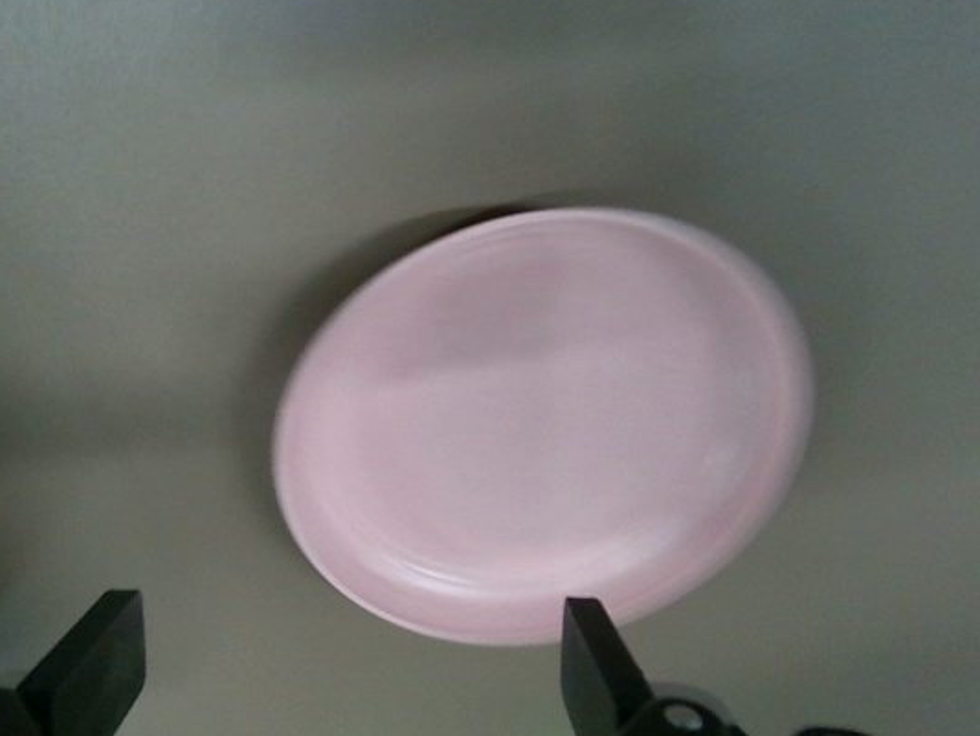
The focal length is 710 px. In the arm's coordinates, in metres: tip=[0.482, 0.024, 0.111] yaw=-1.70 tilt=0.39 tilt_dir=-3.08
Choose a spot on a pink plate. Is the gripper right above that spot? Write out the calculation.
Pink plate: at (547, 423)
Going straight down, the gripper lands at: (344, 387)
Error right in the image ≈ 0.082 m
Error up in the image ≈ -0.024 m
Image right, in the arm's axes = (cos(yaw), sin(yaw)) = (cos(-1.70), sin(-1.70)) = (-0.129, -0.992)
Image up, in the arm's axes = (-sin(yaw), cos(yaw)) = (0.992, -0.129)
Move = error right · image right + error up · image up = 0.082 · (-0.129, -0.992) + (-0.024) · (0.992, -0.129) = (-0.034, -0.078) m
New position = tip + move = (0.482, 0.024) + (-0.034, -0.078) = (0.448, -0.054) m
Length of the move = √((-0.034)² + (-0.078)²) = 0.085 m
Lined up (within 0.02 m)? 0.085 ≥ 0.02, so no
